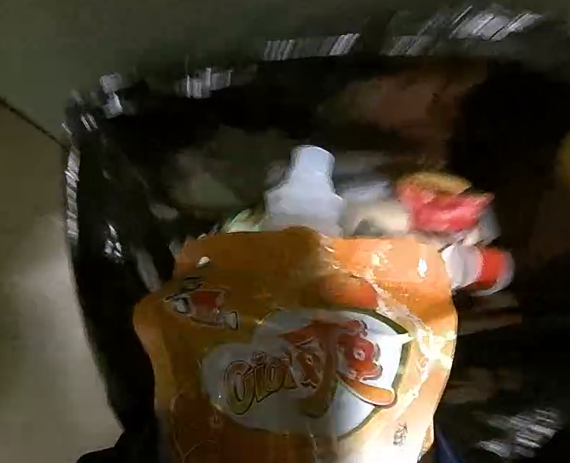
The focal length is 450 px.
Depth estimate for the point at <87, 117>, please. ~16.6 cm
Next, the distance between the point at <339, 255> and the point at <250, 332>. ~2.7 cm
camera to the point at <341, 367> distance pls ~8.1 cm
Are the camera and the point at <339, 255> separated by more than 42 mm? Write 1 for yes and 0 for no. 1
